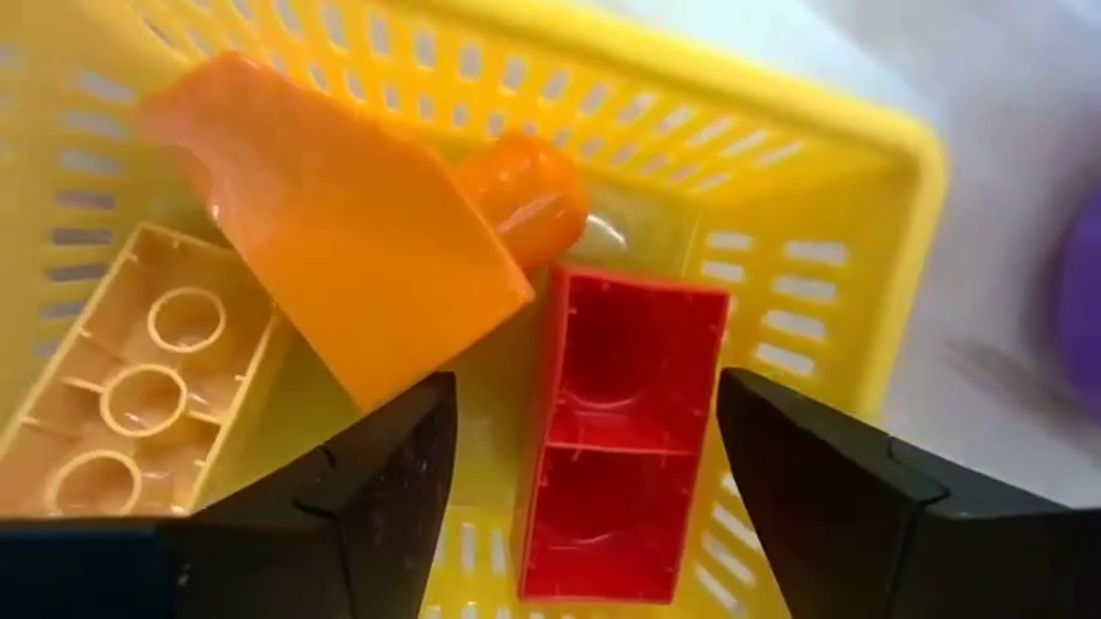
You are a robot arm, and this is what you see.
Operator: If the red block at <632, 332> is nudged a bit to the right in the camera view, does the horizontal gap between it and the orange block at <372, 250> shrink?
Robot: no
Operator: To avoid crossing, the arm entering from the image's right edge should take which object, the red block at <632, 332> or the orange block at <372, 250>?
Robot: the red block
